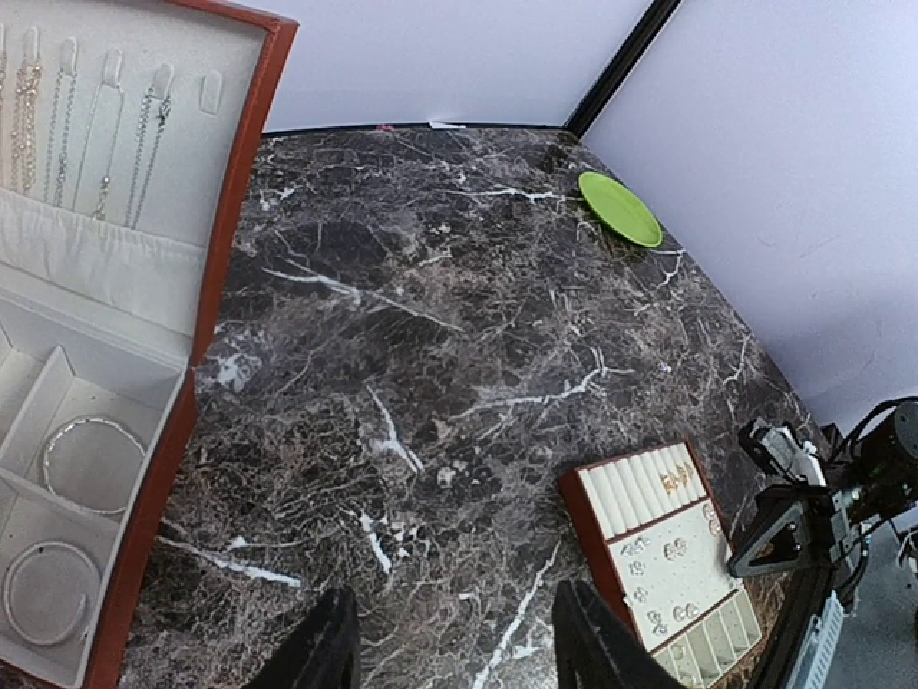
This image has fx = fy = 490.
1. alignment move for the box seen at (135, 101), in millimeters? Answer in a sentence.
Aligning the claw with the box seen at (135, 101) in the gripper's frame takes 136 millimeters to the left and 116 millimeters up.
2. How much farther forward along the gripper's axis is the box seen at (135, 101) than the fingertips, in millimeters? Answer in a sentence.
Along the gripper's pointing direction, the box seen at (135, 101) lies ahead of the fingertips by 129 millimeters.
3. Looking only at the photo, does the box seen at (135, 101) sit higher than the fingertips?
Yes.
